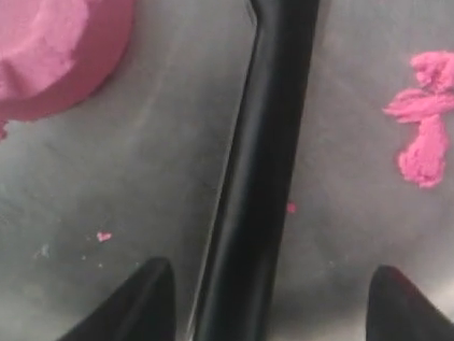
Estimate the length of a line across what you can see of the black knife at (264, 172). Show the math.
Physical span ≈ 1.9 cm
Edge pixels: (227, 166), (290, 176)
Span in the image = √((290 − 227)² + (176 − 166)²) = 64 px
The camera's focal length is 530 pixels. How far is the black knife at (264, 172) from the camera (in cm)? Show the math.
Distance from the camera = focal length × physical span ÷ span in the image = 530 × 1.9 ÷ 64 = 15.7 cm
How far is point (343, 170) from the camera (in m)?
0.16
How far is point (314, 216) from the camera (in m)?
0.16
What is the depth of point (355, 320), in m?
0.17
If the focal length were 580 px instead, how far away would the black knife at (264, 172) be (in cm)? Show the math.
Distance from the camera = focal length × physical span ÷ span in the image = 580 × 1.9 ÷ 64 = 17.2 cm
